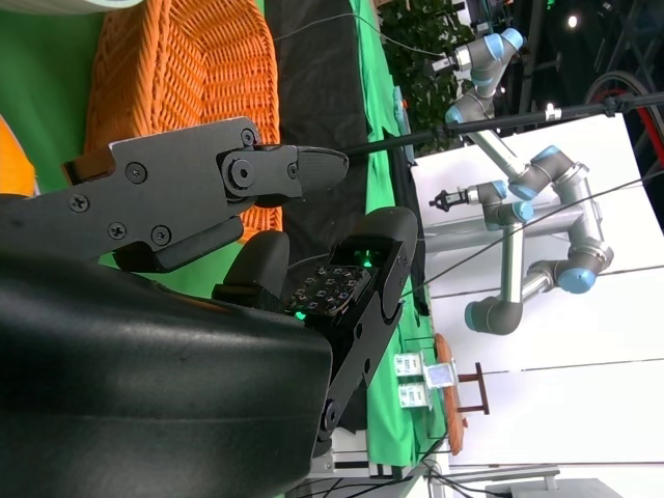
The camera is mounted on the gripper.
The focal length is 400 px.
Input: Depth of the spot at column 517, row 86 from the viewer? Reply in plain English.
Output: Along the camera's viewing axis, the spot at column 517, row 86 is 578.9 cm out.
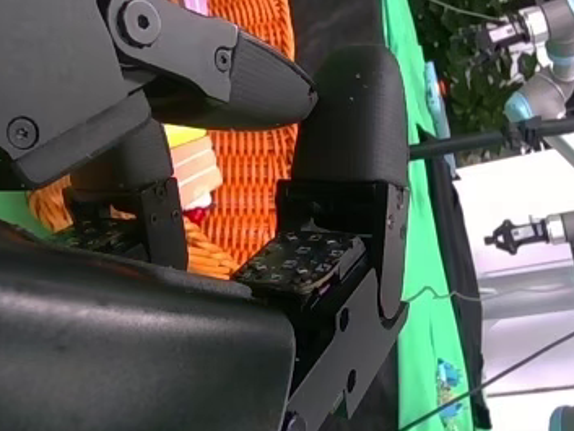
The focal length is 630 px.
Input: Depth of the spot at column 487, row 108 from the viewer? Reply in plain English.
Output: Along the camera's viewing axis, the spot at column 487, row 108 is 429.0 cm out.
